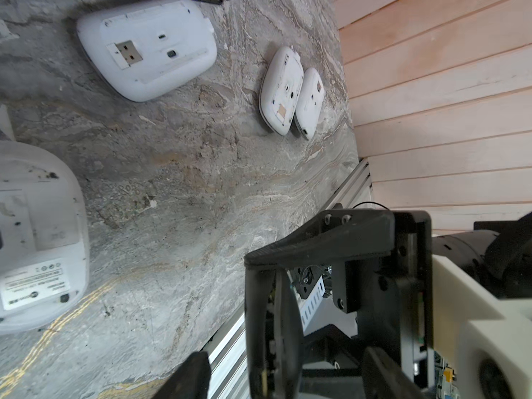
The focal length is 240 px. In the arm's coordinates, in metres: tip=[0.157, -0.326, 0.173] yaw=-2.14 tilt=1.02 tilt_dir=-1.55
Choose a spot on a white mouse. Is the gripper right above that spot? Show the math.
White mouse: pixel (312, 92)
Where the gripper would land: (244, 341)
Gap right in the image ≈ 0.239 m
Gap up in the image ≈ 0.239 m
Image right, in the arm's axes = (cos(yaw), sin(yaw)) = (cos(-2.14), sin(-2.14)) = (-0.539, -0.842)
Image up, in the arm's axes = (-sin(yaw), cos(yaw)) = (0.842, -0.539)
Move = gap right · image right + gap up · image up = 0.239 · (-0.539, -0.842) + 0.239 · (0.842, -0.539) = (0.072, -0.330) m
Goal = tip + move = (0.157, -0.326) + (0.072, -0.330) = (0.229, -0.656) m
Length of the move = √(0.072² + (-0.330)²) = 0.338 m
Lined up (within 0.02 m)? 0.338 ≥ 0.02, so no
